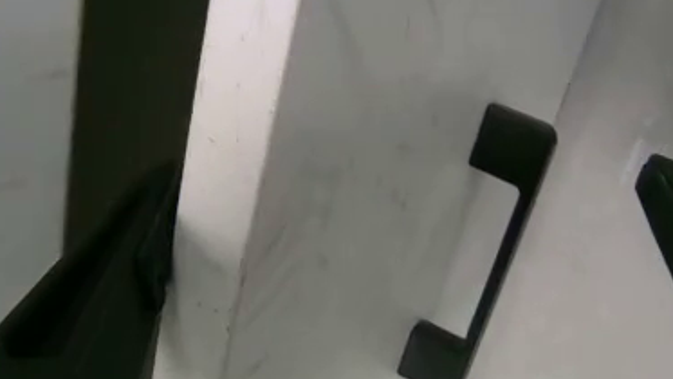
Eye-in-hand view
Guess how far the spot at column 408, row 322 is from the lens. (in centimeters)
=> 19.9 cm.
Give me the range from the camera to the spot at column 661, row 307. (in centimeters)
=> 53.8 cm.
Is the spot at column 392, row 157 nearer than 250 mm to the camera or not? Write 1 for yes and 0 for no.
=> 1
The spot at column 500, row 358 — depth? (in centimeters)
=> 62.7 cm.
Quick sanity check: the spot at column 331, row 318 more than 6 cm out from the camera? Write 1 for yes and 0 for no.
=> 1
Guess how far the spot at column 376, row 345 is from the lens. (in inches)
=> 7.0 in.
